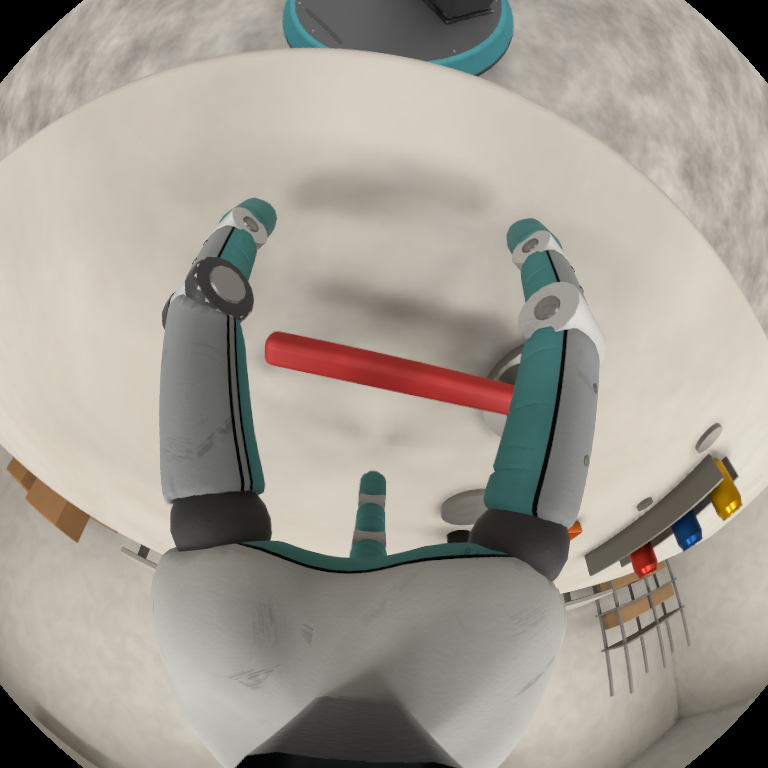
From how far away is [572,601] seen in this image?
165.7 centimetres

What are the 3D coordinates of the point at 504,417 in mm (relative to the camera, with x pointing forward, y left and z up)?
(195, -85, -24)

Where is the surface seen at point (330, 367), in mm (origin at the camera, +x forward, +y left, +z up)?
(120, 22, 7)

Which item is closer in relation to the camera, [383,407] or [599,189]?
[599,189]

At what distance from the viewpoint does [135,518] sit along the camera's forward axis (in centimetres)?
46.4

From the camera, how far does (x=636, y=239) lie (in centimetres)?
11.5

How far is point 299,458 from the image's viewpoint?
0.804ft

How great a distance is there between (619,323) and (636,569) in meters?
0.574

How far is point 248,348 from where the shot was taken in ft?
0.578

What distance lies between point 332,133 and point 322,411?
0.175 metres

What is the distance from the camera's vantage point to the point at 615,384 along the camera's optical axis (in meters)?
0.183

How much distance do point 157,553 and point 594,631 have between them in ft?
20.387

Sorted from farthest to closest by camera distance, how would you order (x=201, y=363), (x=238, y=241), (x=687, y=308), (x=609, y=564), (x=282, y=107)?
(x=609, y=564) > (x=687, y=308) > (x=282, y=107) > (x=238, y=241) > (x=201, y=363)

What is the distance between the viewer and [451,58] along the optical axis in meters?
0.356

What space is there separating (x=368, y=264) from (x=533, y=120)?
0.117 metres

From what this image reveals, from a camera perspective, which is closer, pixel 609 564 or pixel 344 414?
pixel 344 414

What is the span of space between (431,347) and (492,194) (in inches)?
3.69

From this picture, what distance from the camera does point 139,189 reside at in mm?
105

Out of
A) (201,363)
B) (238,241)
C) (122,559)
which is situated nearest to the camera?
(201,363)

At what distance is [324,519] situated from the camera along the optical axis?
1.052ft

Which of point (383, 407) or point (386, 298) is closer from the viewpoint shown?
point (386, 298)

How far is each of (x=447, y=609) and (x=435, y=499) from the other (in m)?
0.275

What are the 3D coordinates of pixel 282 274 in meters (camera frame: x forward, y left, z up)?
(0.146, 0.055, 0.060)
